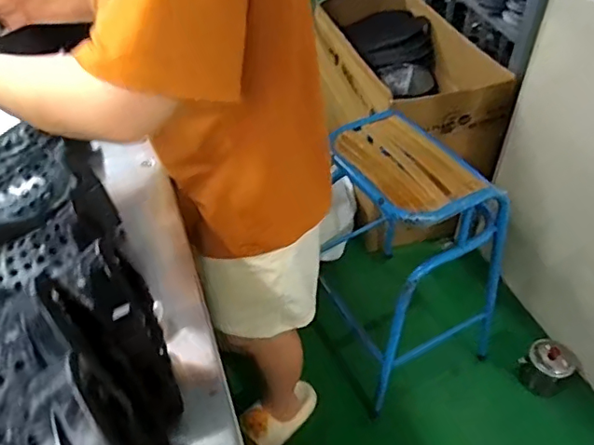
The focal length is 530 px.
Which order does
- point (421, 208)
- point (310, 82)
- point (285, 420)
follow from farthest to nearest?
point (285, 420), point (421, 208), point (310, 82)

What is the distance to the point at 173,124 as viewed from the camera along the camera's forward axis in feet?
2.127

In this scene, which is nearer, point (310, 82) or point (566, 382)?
point (310, 82)

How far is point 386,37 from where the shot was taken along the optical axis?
1797 millimetres

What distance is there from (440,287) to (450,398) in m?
0.309

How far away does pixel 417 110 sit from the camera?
4.351 ft

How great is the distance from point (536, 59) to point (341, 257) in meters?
0.717

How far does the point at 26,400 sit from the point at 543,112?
1239mm

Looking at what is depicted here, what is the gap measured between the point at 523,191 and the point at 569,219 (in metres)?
0.159

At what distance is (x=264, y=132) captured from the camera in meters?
0.670

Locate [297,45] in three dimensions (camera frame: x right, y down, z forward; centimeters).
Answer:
(0.0, -20.4, 61.3)

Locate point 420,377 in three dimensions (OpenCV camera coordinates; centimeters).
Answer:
(30.7, 38.7, 133.4)

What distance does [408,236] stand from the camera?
156.5cm

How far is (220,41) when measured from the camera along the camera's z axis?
492 millimetres

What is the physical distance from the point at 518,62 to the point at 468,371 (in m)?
0.801

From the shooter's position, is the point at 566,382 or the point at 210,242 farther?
the point at 566,382

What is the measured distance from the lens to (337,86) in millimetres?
1593

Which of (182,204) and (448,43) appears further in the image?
(448,43)

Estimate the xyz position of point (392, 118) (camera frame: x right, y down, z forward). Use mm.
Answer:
(203, -222, 1144)

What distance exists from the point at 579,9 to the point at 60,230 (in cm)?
100.1

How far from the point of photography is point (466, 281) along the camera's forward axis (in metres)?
1.483

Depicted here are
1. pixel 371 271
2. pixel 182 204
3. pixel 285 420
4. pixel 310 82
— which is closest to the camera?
pixel 310 82

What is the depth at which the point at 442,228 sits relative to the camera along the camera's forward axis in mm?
1542
